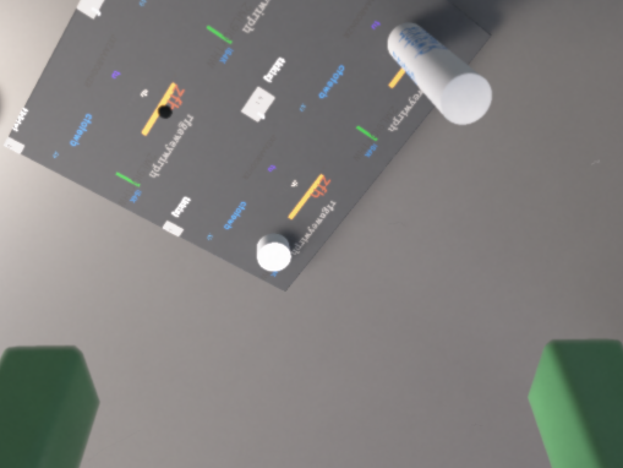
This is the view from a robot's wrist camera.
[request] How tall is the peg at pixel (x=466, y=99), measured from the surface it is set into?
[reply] 6 cm
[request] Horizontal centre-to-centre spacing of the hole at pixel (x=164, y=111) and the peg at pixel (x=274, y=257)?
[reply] 7 cm
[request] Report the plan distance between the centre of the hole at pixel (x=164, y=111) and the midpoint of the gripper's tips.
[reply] 4 cm
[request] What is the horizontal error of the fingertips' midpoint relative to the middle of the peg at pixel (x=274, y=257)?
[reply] 6 cm
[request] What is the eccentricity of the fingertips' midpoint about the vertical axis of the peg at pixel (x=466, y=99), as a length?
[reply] 5 cm
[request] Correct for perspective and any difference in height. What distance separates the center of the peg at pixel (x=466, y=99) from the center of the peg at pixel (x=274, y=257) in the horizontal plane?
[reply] 9 cm
